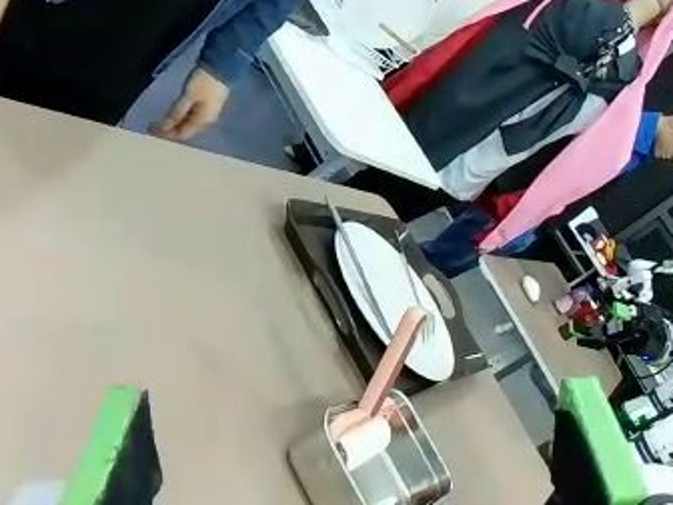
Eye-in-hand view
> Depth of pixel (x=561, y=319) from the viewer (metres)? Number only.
2.447
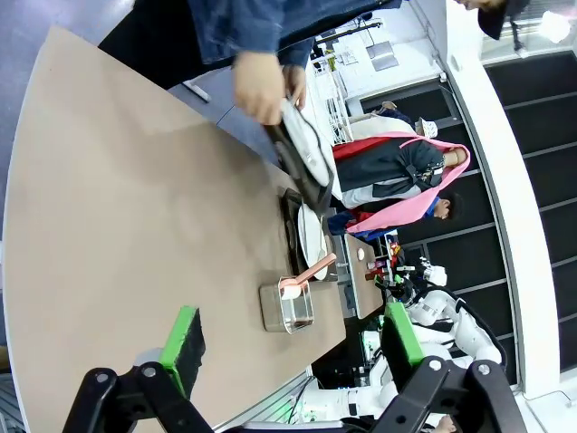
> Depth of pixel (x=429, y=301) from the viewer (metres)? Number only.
1.226
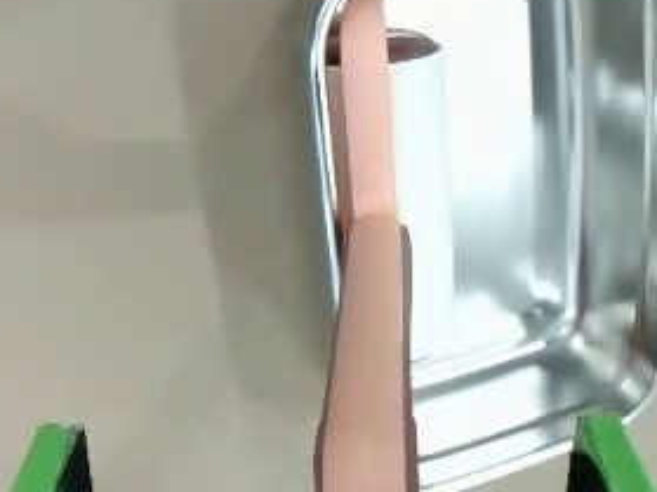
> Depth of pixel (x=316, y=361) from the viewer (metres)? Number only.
0.323
